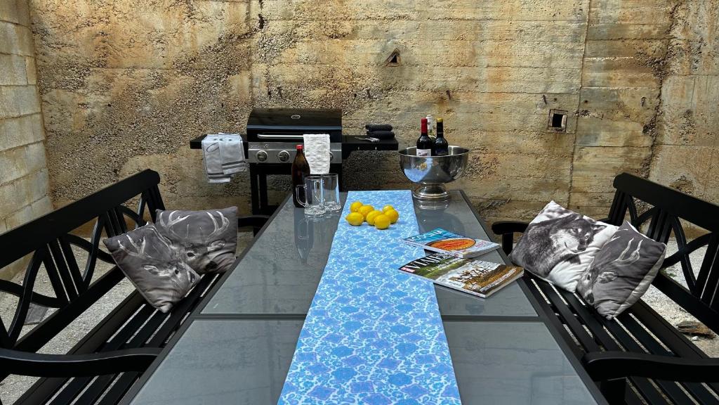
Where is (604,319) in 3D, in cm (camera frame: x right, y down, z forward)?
(92, 44, 191)

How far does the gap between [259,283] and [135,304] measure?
747 mm

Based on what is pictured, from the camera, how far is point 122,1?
13.1ft

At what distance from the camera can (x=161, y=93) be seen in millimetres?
4168

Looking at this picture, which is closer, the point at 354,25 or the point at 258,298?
the point at 258,298

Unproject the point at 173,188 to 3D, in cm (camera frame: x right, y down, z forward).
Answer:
(-158, -12, 436)

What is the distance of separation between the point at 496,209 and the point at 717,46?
6.86ft

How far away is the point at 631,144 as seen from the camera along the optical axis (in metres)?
4.22

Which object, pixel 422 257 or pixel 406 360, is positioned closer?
pixel 406 360

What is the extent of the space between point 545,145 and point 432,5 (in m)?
1.46

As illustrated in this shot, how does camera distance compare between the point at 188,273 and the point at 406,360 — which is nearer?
the point at 406,360

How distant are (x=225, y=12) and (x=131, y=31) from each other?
2.48 feet

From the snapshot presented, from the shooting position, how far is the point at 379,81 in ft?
13.6

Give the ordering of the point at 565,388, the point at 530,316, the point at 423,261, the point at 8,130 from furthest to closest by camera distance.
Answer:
the point at 8,130 > the point at 423,261 > the point at 530,316 > the point at 565,388

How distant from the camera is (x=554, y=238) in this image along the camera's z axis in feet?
7.19

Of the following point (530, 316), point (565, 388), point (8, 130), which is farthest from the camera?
point (8, 130)

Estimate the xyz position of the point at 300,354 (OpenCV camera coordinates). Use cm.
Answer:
(-14, 35, 118)

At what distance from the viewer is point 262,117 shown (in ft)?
12.2

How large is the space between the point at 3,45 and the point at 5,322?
1.93 meters

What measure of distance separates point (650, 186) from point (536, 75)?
2103 mm

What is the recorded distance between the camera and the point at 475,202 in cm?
441

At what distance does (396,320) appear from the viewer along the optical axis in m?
1.33

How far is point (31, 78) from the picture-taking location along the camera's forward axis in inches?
157
